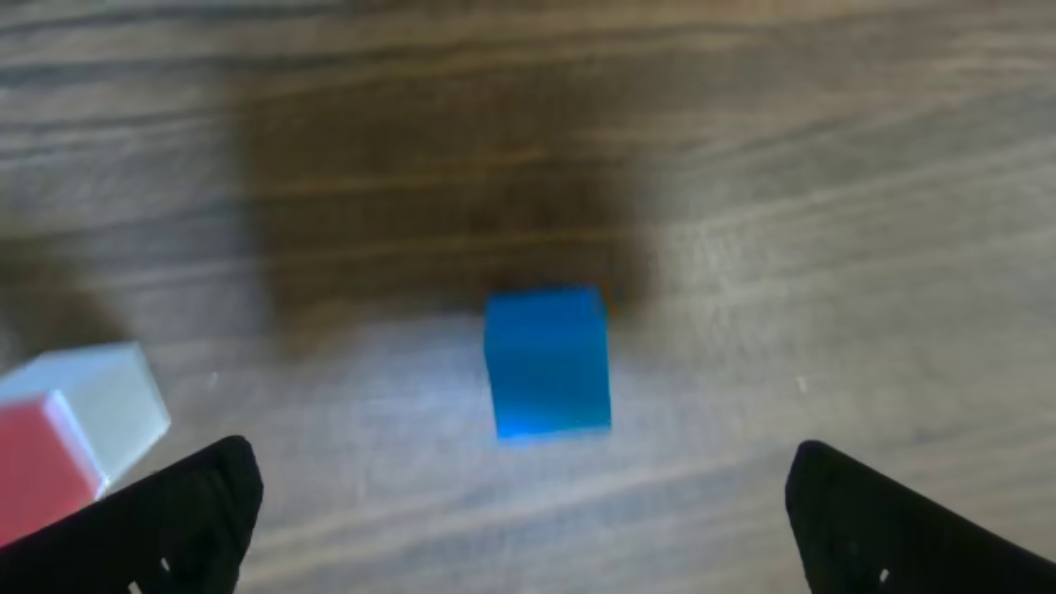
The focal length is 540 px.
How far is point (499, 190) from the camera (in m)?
0.127
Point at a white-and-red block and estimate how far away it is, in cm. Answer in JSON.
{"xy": [68, 438], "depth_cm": 11.7}
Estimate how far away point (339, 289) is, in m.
0.135
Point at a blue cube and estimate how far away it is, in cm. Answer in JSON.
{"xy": [548, 363], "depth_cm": 11.4}
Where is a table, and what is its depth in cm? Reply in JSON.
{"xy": [825, 197], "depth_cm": 12.9}
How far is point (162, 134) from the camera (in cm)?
12.1
